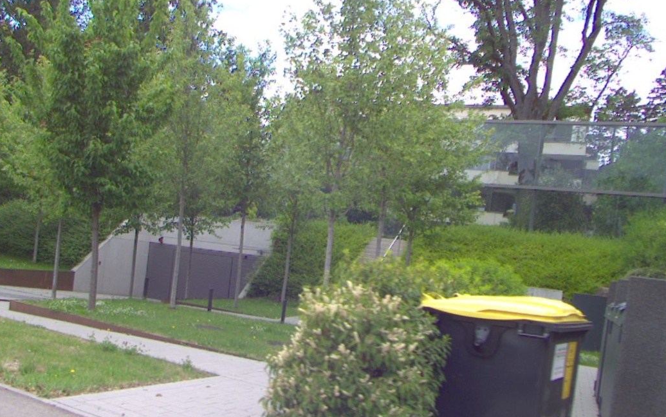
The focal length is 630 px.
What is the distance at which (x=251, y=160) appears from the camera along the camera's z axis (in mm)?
16818

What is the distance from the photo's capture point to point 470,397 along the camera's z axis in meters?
4.61

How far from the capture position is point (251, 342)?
1051 centimetres

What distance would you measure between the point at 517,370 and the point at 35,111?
10.3 metres

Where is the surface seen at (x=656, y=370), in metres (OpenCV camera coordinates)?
(3.13, 1.53, 6.38)

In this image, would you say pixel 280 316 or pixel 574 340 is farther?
pixel 280 316

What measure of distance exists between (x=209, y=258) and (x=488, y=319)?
22.9 m

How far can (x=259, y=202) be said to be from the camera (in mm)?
17291

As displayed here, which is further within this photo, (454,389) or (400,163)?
(400,163)

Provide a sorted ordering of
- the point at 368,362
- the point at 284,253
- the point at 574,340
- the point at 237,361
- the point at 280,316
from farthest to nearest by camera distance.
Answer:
the point at 284,253, the point at 280,316, the point at 237,361, the point at 574,340, the point at 368,362

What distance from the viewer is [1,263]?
76.4 ft

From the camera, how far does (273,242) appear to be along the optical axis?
75.0ft

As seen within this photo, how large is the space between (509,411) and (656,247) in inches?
505

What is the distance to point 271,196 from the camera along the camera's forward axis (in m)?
18.5

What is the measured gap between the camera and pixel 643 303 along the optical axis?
6.49 m

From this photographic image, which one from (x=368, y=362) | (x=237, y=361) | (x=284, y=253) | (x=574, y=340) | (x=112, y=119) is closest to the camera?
(x=368, y=362)

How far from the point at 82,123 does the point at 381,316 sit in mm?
8885

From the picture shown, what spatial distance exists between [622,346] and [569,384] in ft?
6.56

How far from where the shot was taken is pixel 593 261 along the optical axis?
63.3 feet

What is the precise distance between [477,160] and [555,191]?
775cm

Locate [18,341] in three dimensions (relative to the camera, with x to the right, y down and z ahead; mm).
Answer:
(-4082, 1650, 7793)

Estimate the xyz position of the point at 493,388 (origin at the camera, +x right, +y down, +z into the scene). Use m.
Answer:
(1.13, 1.24, 4.53)

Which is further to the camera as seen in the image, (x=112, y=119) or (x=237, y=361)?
(x=112, y=119)
